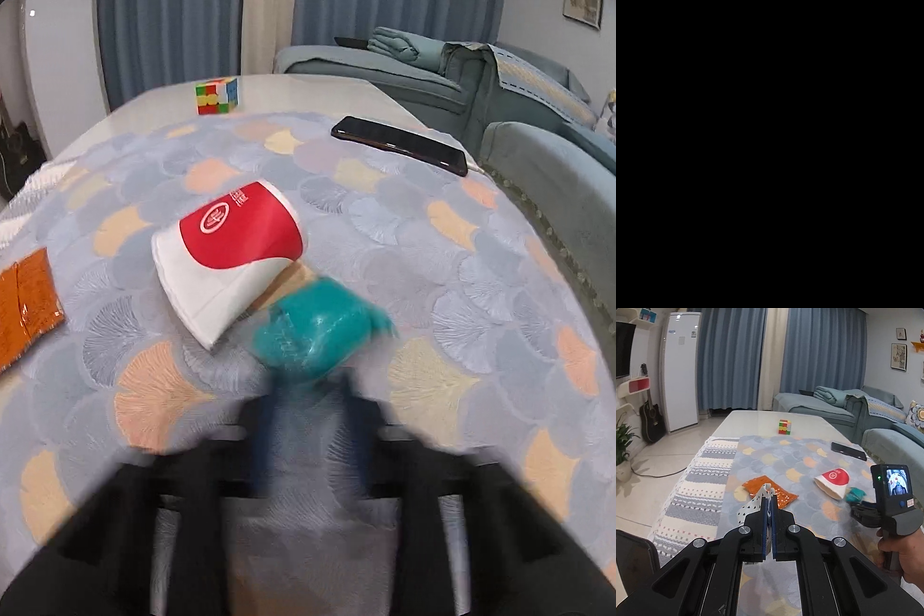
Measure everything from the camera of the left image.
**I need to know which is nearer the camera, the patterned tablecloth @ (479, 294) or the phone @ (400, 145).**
The patterned tablecloth

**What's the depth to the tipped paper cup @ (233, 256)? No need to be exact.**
~0.13 m

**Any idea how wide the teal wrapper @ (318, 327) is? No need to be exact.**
~0.05 m

